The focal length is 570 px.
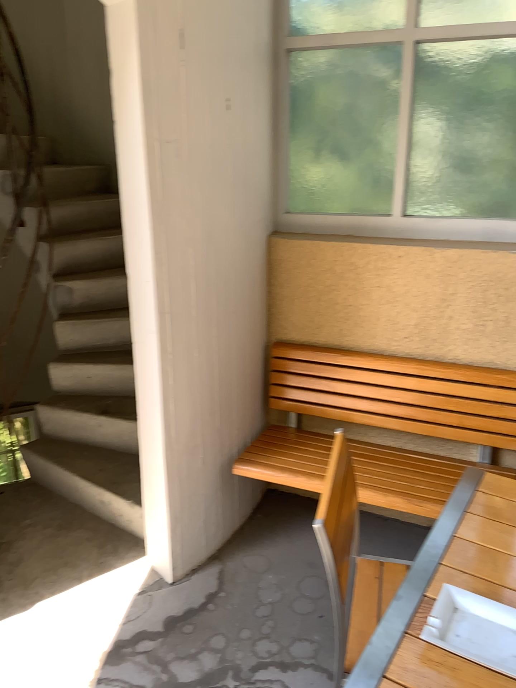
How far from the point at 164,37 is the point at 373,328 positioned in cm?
135

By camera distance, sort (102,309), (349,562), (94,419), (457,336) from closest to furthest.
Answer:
1. (349,562)
2. (457,336)
3. (94,419)
4. (102,309)

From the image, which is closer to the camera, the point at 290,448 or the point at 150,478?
the point at 150,478

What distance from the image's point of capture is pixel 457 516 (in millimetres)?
1827

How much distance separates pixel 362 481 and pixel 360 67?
5.33 ft

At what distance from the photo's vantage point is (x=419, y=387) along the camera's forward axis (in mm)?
2322

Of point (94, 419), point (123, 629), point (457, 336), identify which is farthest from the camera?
point (94, 419)

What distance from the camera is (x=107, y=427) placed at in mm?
2793

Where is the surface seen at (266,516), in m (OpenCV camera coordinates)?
(0.04, 0.82, 2.60)

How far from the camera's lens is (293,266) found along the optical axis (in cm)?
245

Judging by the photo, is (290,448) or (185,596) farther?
(290,448)

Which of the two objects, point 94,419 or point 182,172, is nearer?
point 182,172

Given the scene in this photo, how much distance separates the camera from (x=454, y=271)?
7.25 feet

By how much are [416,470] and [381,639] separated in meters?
1.18

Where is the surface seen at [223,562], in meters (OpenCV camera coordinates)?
(-0.14, 0.92, 2.34)

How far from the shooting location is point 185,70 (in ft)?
5.88

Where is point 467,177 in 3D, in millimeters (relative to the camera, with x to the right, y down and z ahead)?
(834, -630, 2268)

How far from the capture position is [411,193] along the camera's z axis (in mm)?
2363

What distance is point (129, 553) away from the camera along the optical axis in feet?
7.77

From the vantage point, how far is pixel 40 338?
4.44 metres

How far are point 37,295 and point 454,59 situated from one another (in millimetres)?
3348

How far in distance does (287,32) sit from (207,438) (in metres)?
1.65

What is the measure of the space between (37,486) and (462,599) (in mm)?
2339
